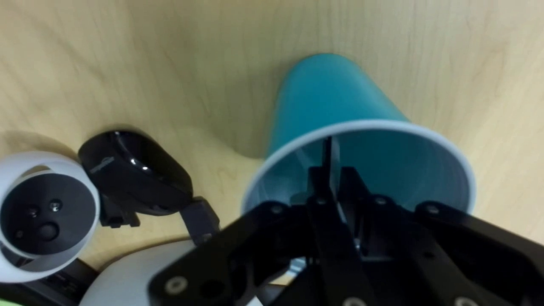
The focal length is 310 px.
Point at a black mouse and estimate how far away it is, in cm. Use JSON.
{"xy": [134, 173], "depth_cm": 23.0}
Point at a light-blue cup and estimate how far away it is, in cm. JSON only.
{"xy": [412, 166], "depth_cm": 16.9}
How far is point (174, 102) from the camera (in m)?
0.23
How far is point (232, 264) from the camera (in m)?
0.09
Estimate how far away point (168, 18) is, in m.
0.20
